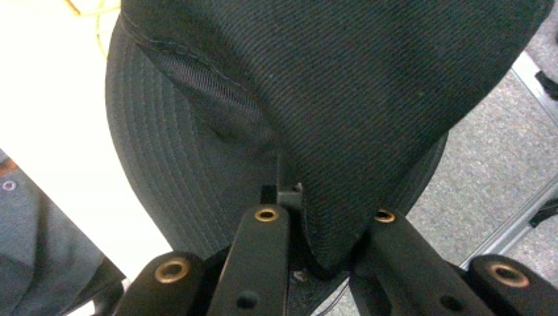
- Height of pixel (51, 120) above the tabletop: 0.0 centimeters
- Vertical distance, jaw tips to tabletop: 27.7 centimeters
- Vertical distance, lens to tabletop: 38.8 centimeters
